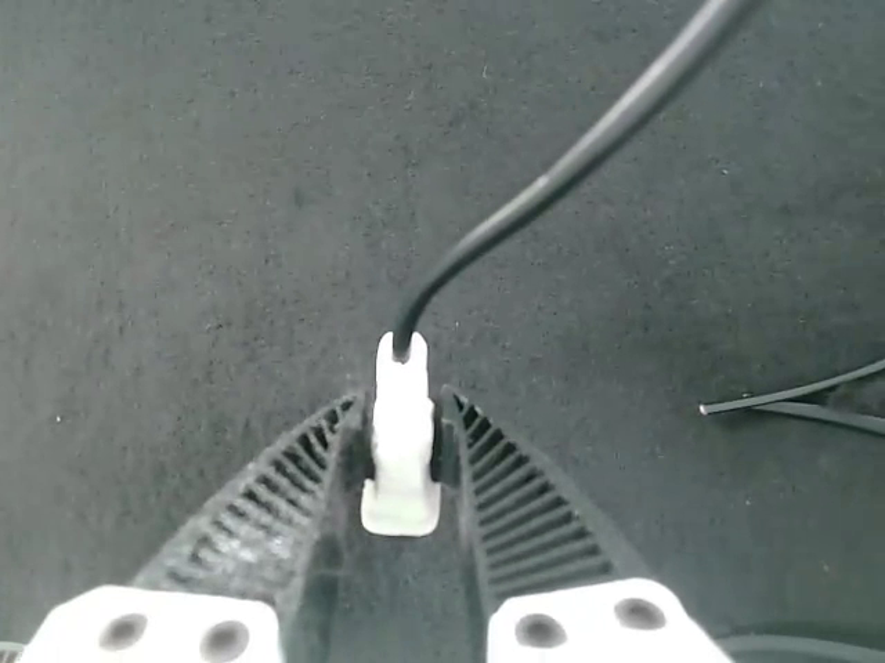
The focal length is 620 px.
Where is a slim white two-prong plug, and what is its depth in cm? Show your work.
Position in the image: (403, 457)
Endpoints: (401, 362), (401, 535)
Span in pixels = 535 - 362 = 173 px
Real span ≈ 3.7 cm
Distance = focal length × real span / span in pixels = 620 × 3.7 / 173 = 13.3 cm
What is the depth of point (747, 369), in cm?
20.2
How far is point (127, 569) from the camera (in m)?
0.230
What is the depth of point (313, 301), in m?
0.245
